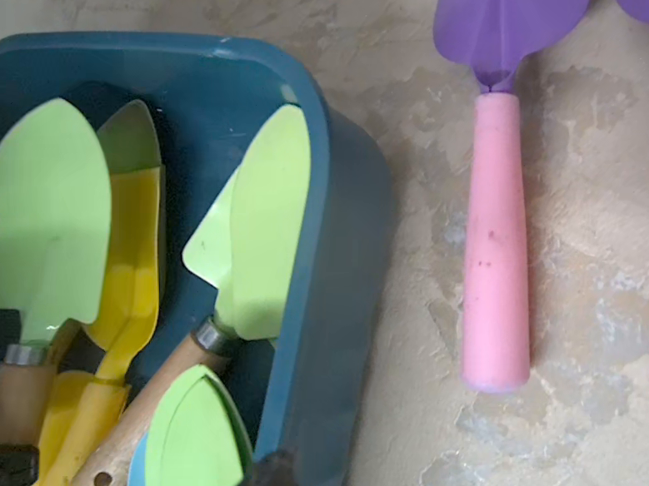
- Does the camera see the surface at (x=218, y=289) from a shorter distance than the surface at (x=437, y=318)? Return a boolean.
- False
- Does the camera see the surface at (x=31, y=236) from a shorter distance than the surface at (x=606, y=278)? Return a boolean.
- False
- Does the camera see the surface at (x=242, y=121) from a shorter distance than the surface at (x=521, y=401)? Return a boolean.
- False
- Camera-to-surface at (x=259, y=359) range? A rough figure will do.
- Roughly 29cm.
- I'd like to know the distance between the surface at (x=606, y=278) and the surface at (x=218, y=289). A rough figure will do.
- Roughly 20cm.
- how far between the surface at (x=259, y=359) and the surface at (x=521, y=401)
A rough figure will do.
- Roughly 13cm.
